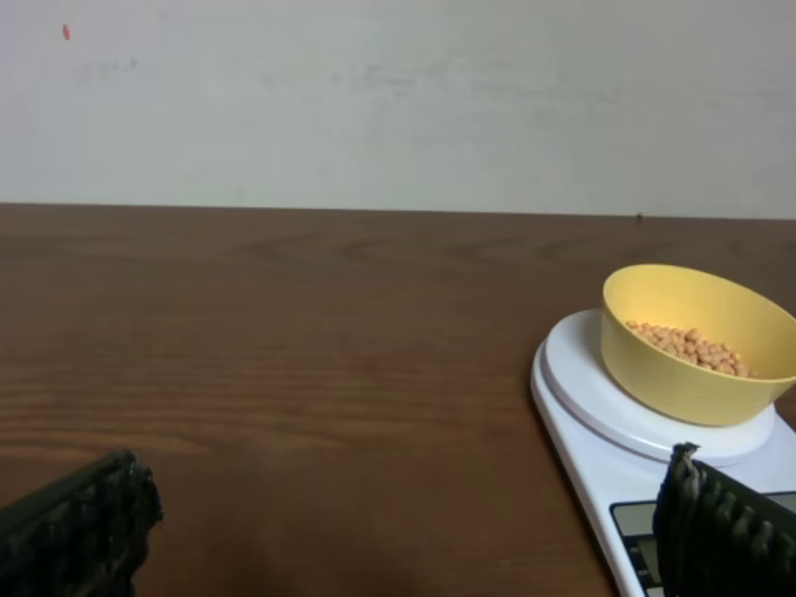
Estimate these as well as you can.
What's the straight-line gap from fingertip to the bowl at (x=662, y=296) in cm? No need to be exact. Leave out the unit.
32
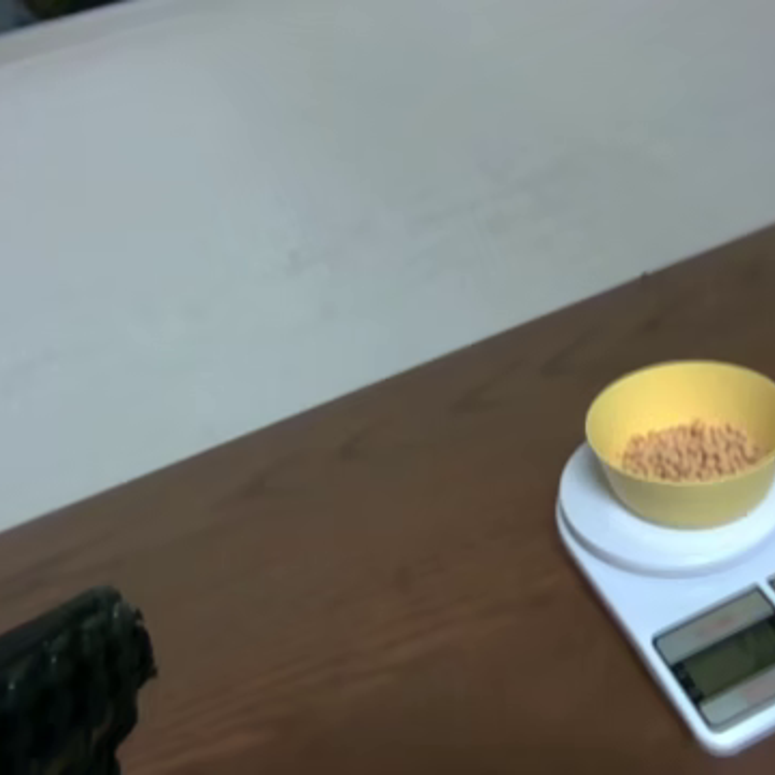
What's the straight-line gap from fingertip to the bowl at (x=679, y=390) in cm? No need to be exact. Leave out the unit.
39
